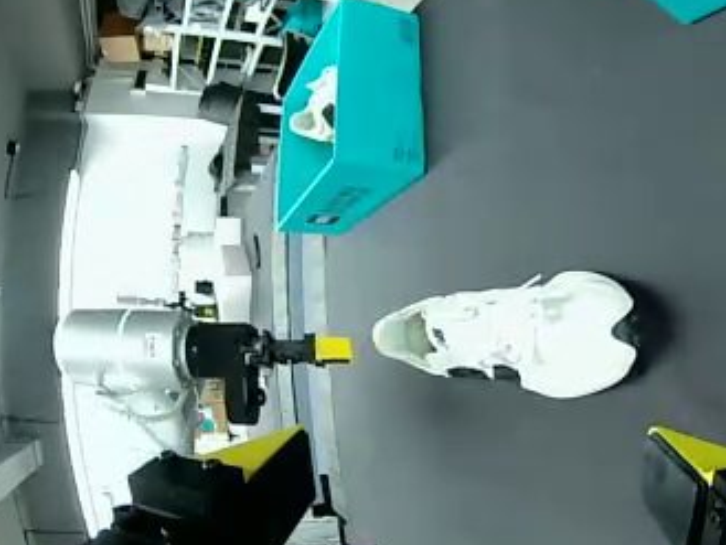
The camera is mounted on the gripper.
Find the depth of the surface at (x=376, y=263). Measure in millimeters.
804 millimeters
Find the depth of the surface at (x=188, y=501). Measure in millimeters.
71 millimeters
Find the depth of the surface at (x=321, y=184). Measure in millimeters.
675 millimeters
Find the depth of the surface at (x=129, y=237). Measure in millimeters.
4471 millimeters
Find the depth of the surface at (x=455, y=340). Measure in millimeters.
412 millimeters
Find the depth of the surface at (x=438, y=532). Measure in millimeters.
615 millimeters
